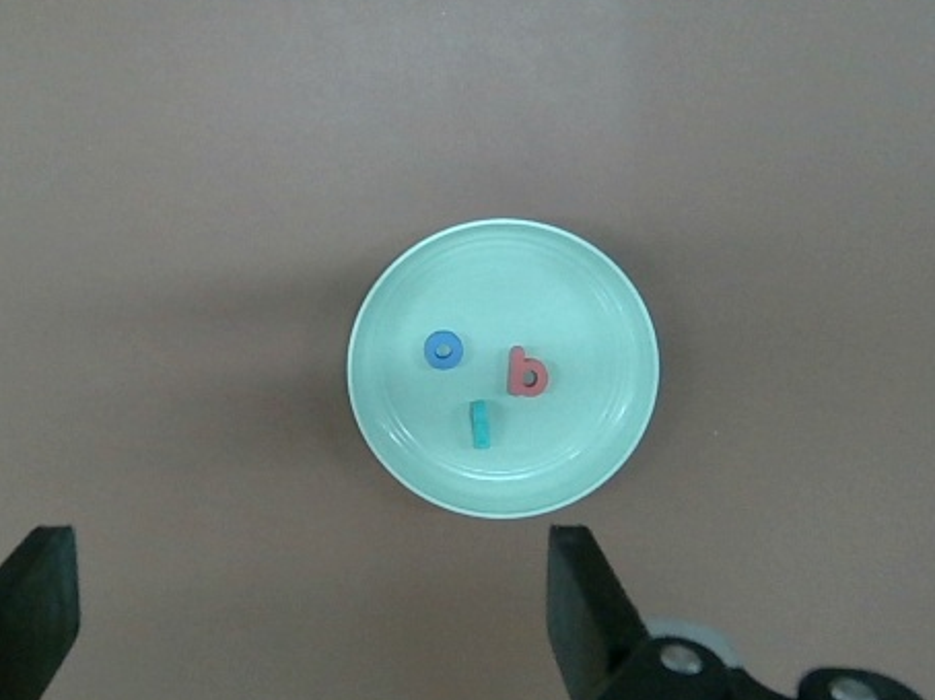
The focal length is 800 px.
> In this image, how far are the gripper's fingertips from the green plate at (497, 283)? Answer in cm. Return JSON.
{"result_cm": 36.9}
